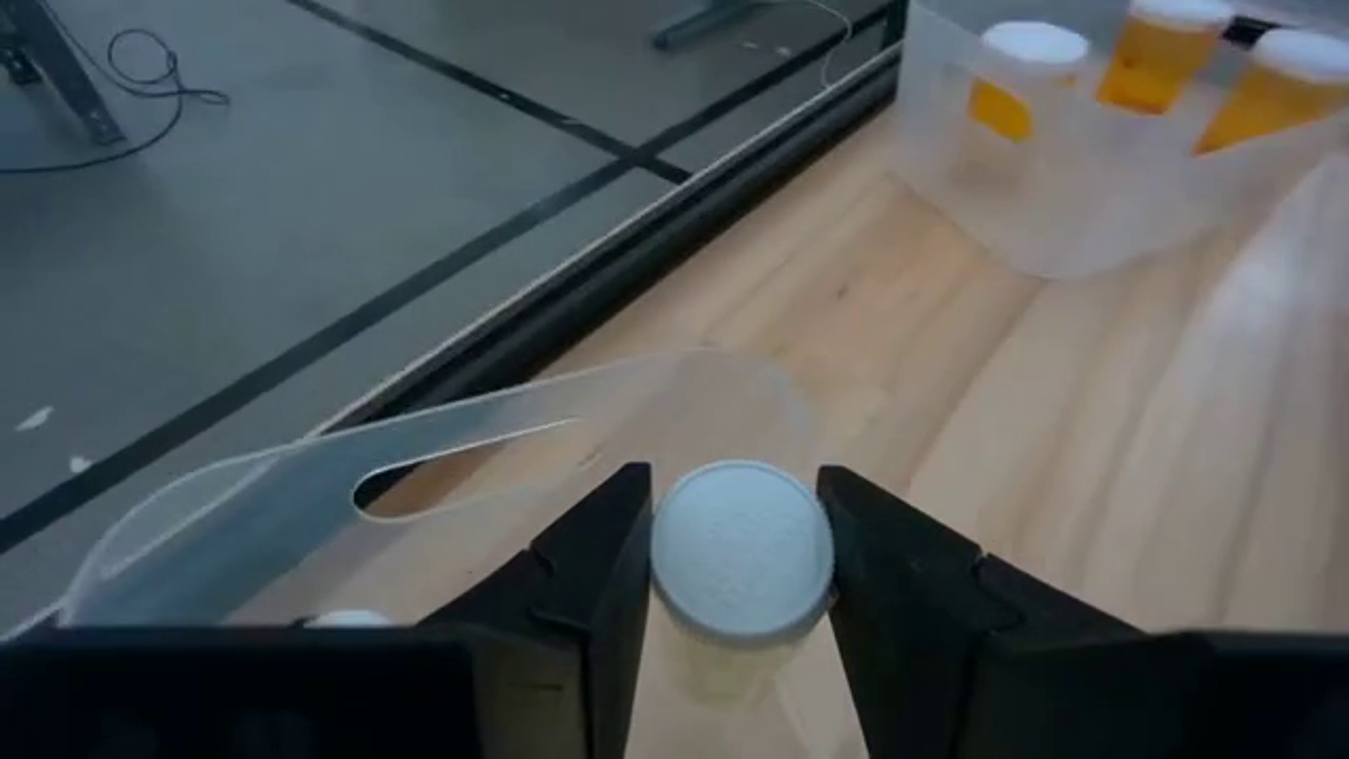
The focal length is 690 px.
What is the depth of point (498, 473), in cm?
22.8
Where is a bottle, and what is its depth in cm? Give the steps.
Location: (736, 553)
Edges: (661, 603), (821, 615)
Size in the image = √((821 - 661)² + (615 - 603)²) = 160 px
True size ≈ 2.1 cm
Depth = focal length · true size / size in the image = 690 · 2.1 / 160 = 9.1 cm
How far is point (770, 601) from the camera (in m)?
0.089
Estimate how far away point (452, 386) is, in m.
0.233
